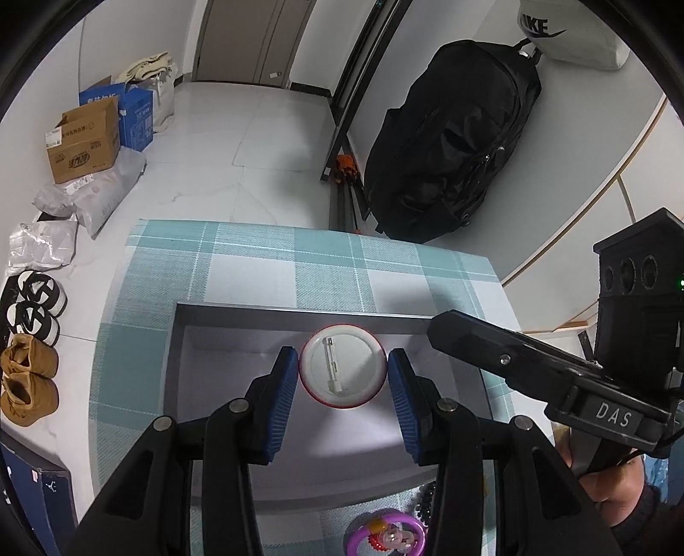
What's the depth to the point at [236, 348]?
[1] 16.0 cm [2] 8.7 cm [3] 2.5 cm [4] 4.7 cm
1
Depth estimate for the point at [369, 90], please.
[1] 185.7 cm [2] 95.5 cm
2
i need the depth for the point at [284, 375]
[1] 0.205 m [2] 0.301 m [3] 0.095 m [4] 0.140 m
3
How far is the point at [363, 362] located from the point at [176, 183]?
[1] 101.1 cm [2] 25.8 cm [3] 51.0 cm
1
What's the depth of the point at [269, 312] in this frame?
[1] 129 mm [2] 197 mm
1
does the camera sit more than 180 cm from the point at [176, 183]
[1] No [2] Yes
1
